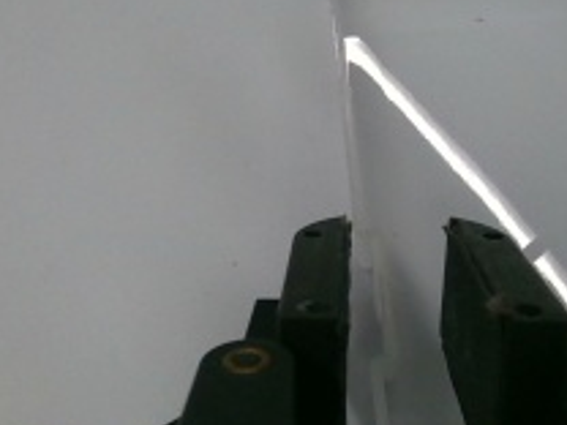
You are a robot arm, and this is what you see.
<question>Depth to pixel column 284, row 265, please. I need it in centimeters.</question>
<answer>12.3</answer>
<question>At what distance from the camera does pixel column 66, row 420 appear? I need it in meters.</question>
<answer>0.116</answer>
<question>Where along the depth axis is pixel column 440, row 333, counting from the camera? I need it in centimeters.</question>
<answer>10.8</answer>
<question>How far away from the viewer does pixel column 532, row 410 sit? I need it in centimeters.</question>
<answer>6.7</answer>
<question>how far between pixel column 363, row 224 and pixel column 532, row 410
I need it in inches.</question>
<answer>2.5</answer>
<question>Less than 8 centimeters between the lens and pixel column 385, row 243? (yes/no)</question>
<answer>No</answer>
